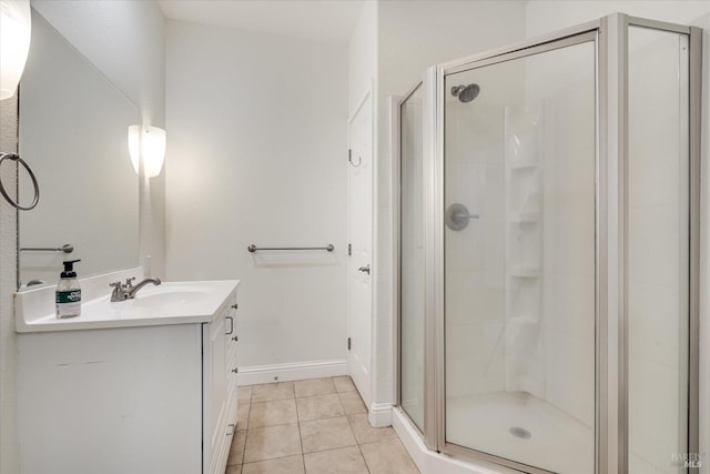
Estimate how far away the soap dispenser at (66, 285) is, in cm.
105.8
